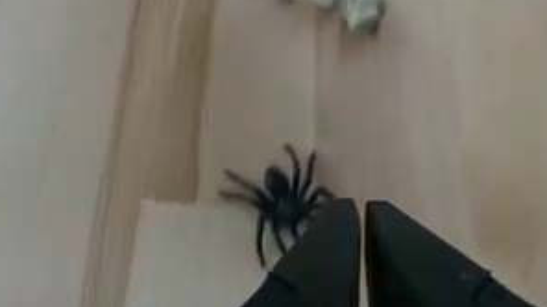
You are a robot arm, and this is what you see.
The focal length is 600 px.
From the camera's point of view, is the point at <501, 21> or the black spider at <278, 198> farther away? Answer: the point at <501, 21>
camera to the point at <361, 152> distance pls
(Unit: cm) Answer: The depth is 16.7cm.
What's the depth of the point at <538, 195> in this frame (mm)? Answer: Roughly 166mm.
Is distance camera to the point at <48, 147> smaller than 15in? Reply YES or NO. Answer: YES
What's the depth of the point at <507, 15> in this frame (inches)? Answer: Estimated at 7.9in.
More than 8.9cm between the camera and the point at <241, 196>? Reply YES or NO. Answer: YES
